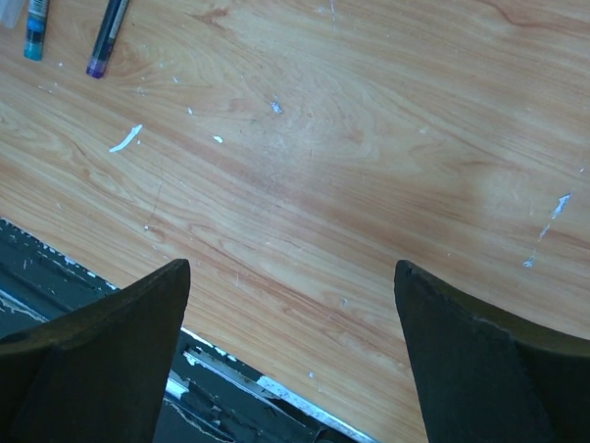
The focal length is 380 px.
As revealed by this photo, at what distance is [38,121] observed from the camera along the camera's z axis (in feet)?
0.921

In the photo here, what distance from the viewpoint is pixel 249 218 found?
0.242 metres

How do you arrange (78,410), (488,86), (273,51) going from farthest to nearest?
(273,51) > (488,86) > (78,410)

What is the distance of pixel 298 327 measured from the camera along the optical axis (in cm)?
24.7

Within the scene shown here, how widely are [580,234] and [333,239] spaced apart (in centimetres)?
12.5

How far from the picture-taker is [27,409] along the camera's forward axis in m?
0.060

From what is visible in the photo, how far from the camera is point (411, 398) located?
0.233 meters

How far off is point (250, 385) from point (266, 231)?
0.114 metres

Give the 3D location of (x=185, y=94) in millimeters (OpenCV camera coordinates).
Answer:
(-69, -80, 238)

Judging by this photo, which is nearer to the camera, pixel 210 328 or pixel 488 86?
pixel 488 86

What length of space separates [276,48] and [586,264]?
0.198 metres

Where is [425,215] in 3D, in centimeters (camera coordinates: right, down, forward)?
(7.1, -0.3, 20.8)

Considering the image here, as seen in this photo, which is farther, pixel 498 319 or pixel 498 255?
pixel 498 255

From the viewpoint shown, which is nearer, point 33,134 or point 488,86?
point 488,86

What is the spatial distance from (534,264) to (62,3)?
1.093 feet

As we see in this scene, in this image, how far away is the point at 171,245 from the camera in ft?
0.872

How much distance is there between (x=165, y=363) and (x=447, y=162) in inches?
6.41

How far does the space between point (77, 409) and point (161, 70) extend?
217 mm

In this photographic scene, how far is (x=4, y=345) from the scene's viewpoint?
6.9 centimetres

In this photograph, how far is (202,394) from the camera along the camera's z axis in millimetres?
285

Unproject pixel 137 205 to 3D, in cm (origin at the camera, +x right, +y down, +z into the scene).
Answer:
(-11.1, -1.1, 26.8)

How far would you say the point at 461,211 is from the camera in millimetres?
202

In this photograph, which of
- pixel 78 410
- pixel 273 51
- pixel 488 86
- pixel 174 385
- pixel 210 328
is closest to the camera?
pixel 78 410
